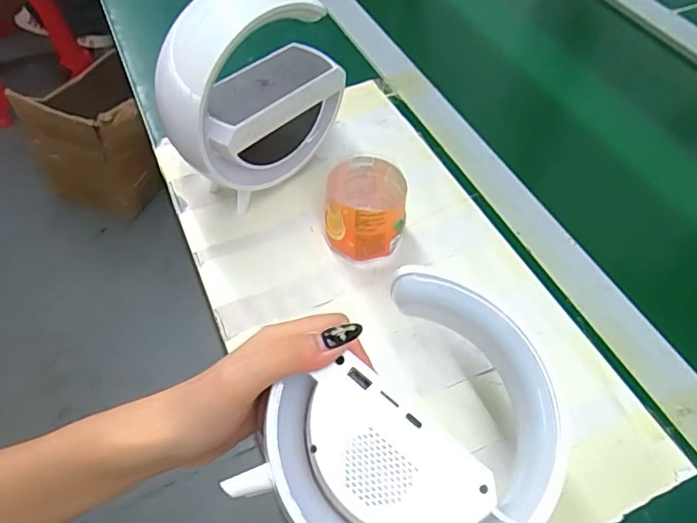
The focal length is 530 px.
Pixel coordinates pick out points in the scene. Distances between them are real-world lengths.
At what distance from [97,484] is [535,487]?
22.8 centimetres

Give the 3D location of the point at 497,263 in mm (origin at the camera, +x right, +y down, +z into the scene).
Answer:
(120, 2, 429)

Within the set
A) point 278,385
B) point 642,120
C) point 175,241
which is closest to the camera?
point 278,385

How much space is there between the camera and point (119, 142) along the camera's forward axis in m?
1.218

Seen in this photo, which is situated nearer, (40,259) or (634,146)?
(40,259)

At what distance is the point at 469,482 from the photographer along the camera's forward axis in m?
0.248

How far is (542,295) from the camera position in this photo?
16.12 inches

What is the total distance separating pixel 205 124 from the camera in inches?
15.40

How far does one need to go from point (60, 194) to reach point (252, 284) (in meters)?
1.245

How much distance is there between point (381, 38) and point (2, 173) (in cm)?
118.2

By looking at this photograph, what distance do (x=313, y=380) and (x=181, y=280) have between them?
1076 mm

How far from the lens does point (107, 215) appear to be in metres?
1.392

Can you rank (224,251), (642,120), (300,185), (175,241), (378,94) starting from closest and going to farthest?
(224,251), (300,185), (378,94), (175,241), (642,120)

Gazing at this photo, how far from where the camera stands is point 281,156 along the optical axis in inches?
17.32

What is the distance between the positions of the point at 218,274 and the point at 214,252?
0.85 inches

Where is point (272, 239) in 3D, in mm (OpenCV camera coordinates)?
(-62, -18, 439)

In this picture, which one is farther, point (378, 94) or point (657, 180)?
point (657, 180)

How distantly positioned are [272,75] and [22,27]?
1.578 meters

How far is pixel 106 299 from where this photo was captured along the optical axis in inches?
51.91

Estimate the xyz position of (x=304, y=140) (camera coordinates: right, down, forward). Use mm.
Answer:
(-37, -102, 449)

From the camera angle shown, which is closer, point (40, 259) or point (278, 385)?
point (278, 385)

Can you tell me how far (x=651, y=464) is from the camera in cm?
33.1

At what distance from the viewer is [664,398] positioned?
0.357 metres
